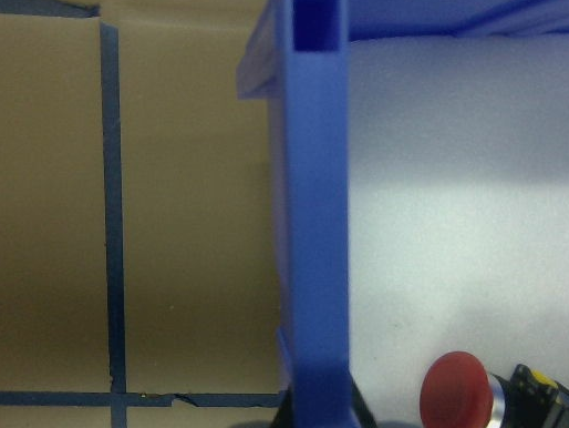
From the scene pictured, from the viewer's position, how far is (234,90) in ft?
0.990

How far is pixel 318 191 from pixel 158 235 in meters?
0.254

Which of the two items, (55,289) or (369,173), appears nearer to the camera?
(369,173)

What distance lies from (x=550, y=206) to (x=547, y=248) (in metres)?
0.019

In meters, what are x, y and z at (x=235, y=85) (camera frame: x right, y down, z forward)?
(-0.029, -0.075, 0.301)

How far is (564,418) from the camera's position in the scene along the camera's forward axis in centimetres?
19.1

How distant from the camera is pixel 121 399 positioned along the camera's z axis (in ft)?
1.104

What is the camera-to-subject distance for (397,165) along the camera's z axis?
0.213 meters

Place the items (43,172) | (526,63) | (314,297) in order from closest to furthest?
(314,297) < (526,63) < (43,172)

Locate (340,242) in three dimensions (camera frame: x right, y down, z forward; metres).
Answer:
(0.009, 0.004, 0.078)

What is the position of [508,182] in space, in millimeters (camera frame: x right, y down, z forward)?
(95, -13, 217)

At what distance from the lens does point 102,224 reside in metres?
0.313

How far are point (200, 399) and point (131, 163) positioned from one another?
161 mm

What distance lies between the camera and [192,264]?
0.321m

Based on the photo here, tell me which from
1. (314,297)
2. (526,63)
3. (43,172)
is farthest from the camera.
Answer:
(43,172)

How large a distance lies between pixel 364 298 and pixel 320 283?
0.148 m

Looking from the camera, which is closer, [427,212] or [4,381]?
[427,212]

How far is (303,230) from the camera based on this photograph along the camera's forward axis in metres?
0.078

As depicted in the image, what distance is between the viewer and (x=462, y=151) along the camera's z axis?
214 millimetres

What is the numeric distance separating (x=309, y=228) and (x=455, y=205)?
0.156 metres

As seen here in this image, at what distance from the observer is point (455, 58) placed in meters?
0.207
